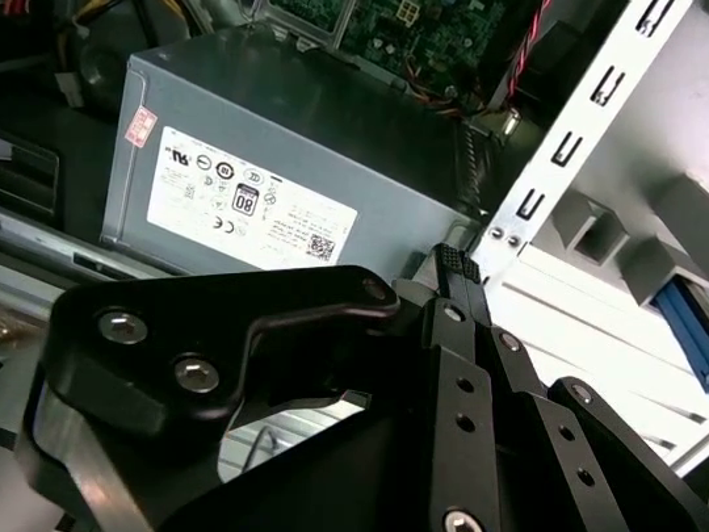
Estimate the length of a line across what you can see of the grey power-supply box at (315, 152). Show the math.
Real size ≈ 14.7 cm
Endpoints: (117, 146), (458, 157)
Apparent size = √((458 - 117)² + (157 - 146)²) = 341 px
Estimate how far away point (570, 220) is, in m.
0.344
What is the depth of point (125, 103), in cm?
18.6
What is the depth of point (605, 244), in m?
0.337
